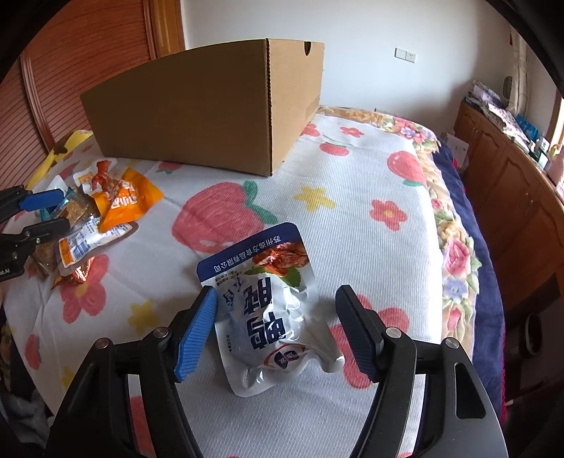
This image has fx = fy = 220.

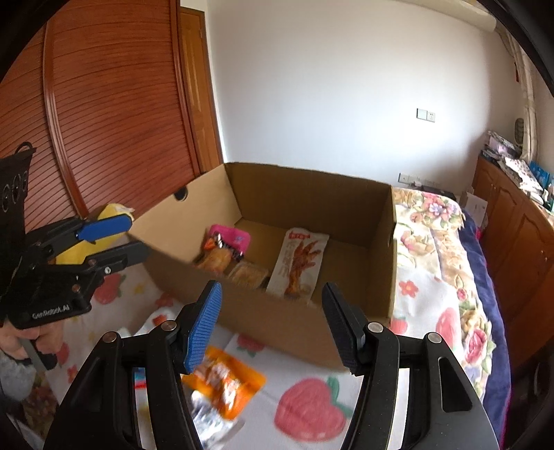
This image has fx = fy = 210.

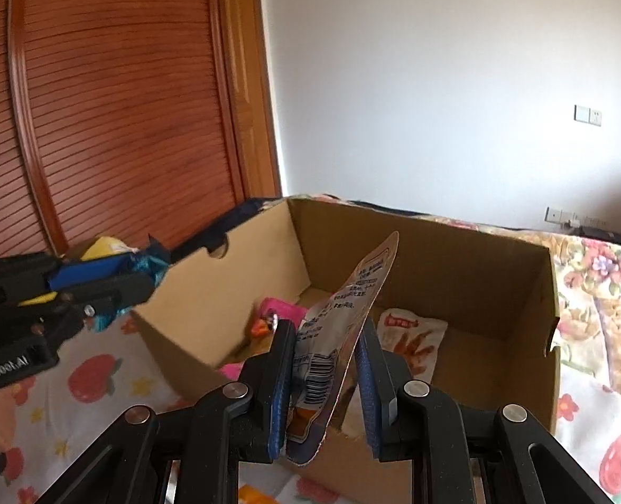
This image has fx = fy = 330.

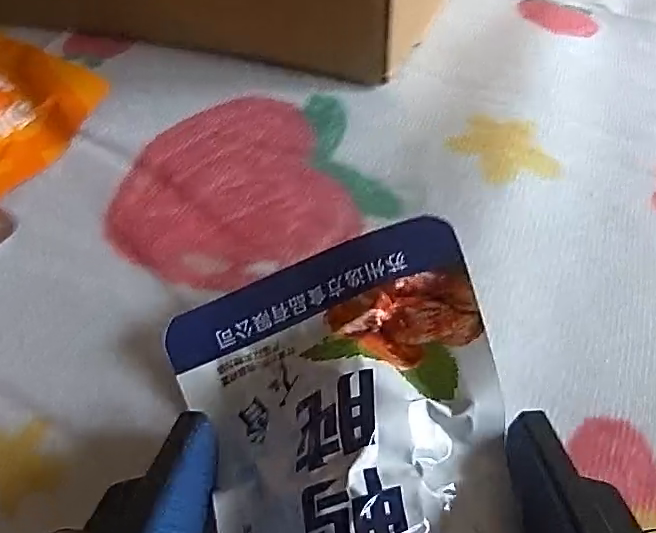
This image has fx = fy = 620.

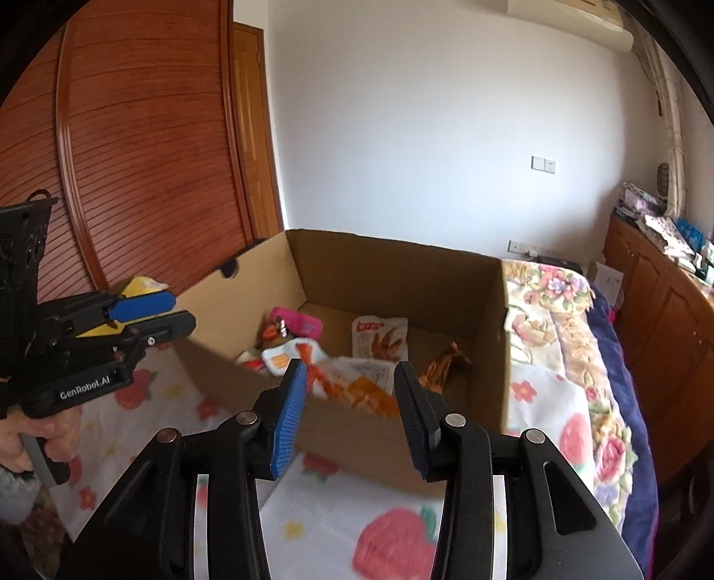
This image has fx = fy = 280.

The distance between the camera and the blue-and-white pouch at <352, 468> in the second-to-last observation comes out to 9.9cm.
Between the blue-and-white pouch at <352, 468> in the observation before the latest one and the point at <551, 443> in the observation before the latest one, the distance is 3.5cm.
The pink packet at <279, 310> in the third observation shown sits 33.6cm from the camera.
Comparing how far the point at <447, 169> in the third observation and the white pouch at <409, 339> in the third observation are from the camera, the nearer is the white pouch at <409, 339> in the third observation.
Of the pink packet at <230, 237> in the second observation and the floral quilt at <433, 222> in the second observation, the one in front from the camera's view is the pink packet.
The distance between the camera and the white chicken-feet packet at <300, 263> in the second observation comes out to 30.9cm.
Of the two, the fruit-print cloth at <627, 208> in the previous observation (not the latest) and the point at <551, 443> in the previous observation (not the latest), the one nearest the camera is the point at <551, 443> in the previous observation (not the latest).
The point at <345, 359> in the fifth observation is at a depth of 28.8cm.
